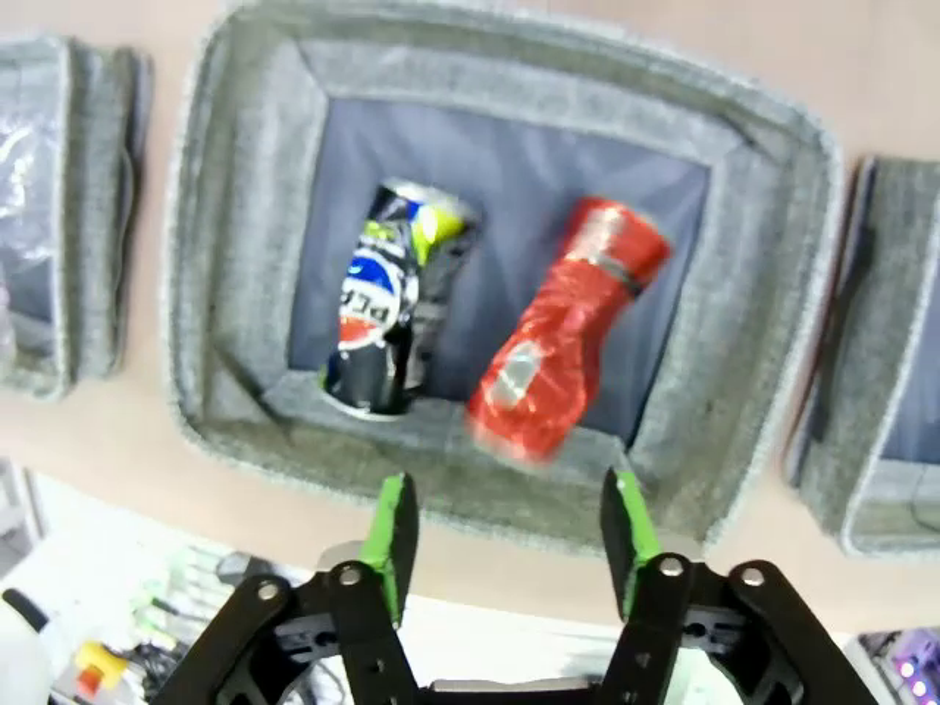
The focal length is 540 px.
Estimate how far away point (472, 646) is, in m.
0.55
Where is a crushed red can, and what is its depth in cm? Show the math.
Position in the image: (539, 385)
Edge pixels: (502, 453), (635, 213)
Apparent size = √((635 − 502)² + (453 − 213)²) = 274 px
True size ≈ 12.2 cm
Depth = focal length × true size ÷ apparent size = 540 × 12.2 ÷ 274 = 24.0 cm
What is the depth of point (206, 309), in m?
0.25
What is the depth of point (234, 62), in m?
0.21
